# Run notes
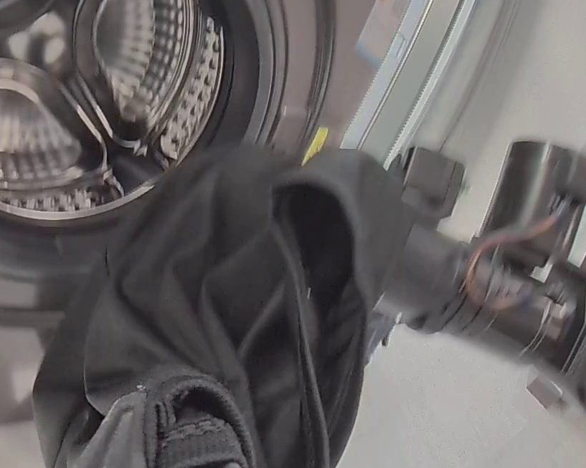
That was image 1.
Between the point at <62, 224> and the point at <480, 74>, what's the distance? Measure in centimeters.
226.5 cm
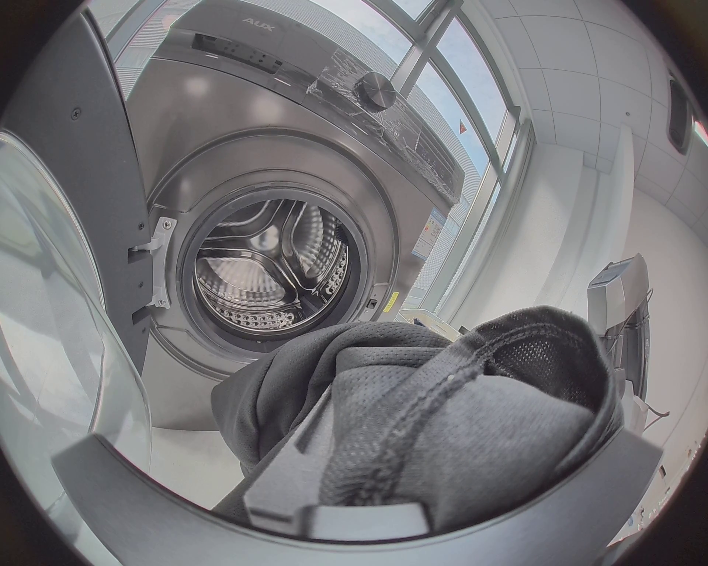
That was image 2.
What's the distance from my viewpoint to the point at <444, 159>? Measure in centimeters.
32.2 cm
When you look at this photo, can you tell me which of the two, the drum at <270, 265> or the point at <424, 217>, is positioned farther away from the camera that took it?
the drum at <270, 265>
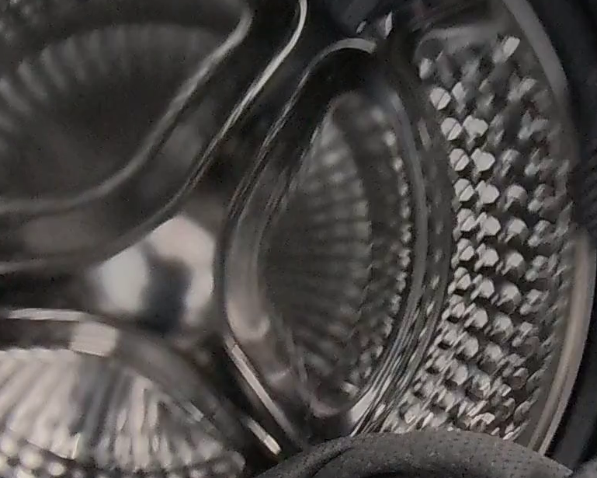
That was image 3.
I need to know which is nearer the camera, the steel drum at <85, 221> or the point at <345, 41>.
the steel drum at <85, 221>
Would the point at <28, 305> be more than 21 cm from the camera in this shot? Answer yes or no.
yes
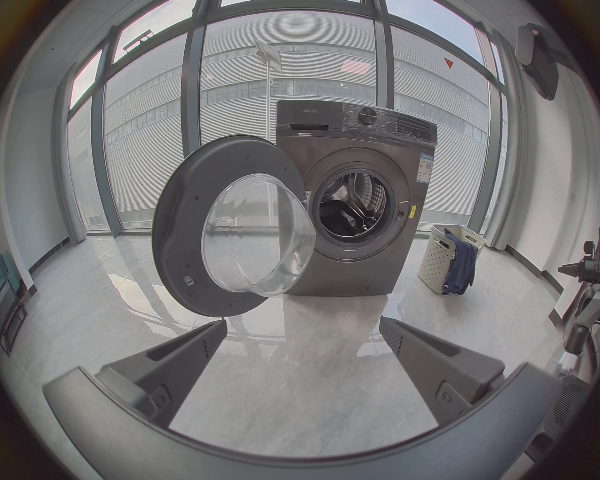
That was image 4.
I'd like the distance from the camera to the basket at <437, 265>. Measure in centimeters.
75.7 cm
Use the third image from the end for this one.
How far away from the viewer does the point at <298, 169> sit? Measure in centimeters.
22.8 cm
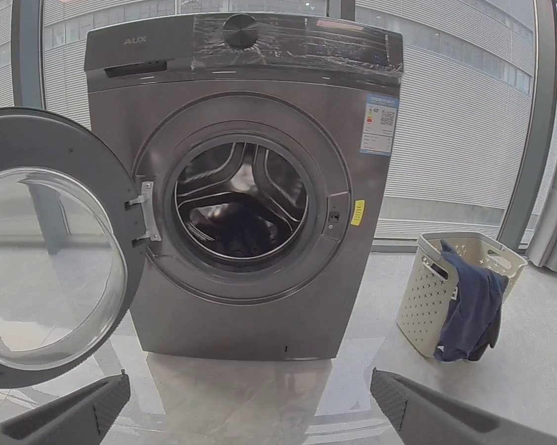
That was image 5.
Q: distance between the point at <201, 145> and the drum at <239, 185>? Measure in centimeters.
32.3 cm
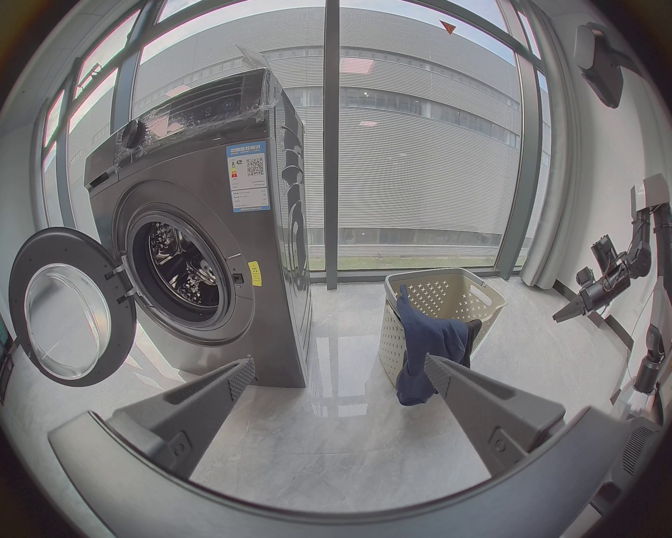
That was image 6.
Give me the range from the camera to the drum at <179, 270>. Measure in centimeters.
58.2 cm
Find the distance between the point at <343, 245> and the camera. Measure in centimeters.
117.6 cm
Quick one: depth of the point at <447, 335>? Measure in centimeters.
36.0 cm
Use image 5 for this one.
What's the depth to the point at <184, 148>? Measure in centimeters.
45.1 cm
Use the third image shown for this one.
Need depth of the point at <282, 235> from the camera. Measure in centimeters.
32.2 cm
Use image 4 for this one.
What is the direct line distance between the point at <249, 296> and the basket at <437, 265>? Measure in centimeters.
98.6 cm
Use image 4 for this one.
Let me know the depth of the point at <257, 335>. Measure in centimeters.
60.7 cm
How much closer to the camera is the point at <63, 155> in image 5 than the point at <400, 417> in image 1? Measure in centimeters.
65.6 cm
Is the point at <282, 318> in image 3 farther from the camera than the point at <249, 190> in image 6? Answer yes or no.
yes
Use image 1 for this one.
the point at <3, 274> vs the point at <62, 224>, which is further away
the point at <62, 224>
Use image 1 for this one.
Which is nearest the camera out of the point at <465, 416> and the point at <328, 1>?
the point at <328, 1>
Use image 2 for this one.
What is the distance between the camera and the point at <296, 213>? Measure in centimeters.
52.2 cm
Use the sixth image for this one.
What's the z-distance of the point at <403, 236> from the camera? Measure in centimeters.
116.5 cm
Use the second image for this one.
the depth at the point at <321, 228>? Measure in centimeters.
59.6 cm
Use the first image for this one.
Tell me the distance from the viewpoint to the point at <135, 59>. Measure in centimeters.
50.1 cm
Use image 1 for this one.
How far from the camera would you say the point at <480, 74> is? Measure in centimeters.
198.3 cm
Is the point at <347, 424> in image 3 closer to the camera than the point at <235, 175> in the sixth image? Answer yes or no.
no
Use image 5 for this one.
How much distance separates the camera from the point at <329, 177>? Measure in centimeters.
50.0 cm
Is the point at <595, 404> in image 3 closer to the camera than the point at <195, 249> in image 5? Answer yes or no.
yes
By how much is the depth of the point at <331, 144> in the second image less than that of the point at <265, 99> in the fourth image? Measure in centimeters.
74.3 cm
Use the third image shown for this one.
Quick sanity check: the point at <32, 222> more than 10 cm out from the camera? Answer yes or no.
yes
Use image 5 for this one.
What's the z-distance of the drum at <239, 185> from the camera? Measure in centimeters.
76.9 cm
